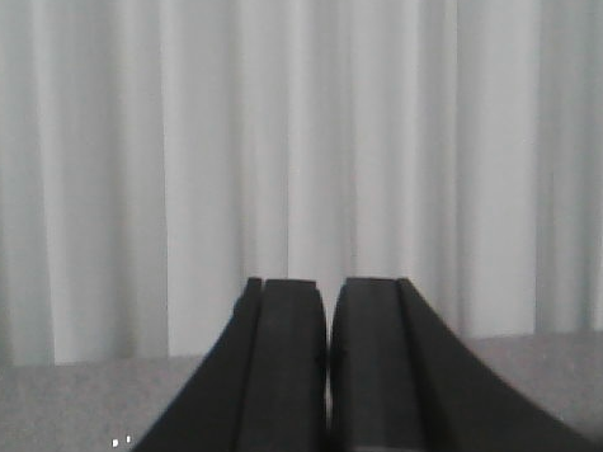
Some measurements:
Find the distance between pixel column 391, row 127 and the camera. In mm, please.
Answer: 783 millimeters
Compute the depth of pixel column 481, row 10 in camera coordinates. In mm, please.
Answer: 759 millimeters
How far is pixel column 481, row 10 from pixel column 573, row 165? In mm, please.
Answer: 242 millimeters
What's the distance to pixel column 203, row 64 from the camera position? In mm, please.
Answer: 743 millimeters
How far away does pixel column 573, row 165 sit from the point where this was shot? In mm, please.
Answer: 818 millimeters
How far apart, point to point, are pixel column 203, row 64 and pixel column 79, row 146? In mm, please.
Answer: 178 millimeters
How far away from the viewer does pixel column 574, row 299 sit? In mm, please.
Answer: 859 millimeters
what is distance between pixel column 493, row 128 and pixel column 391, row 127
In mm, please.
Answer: 134 millimeters
